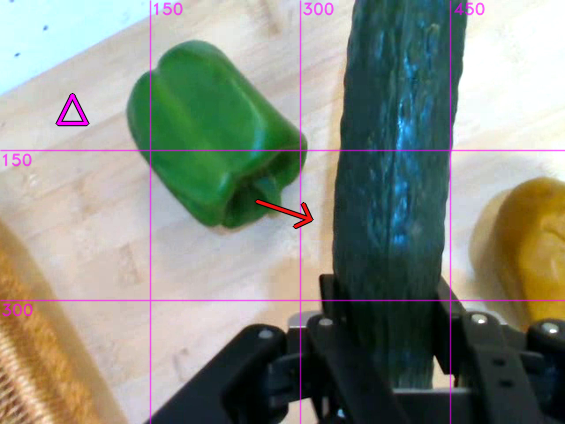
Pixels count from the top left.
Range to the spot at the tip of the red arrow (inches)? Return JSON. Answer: {"value_in": 11.2}
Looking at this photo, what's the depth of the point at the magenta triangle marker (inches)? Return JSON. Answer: {"value_in": 12.5}
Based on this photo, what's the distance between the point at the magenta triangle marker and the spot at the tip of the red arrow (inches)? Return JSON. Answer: {"value_in": 6.2}
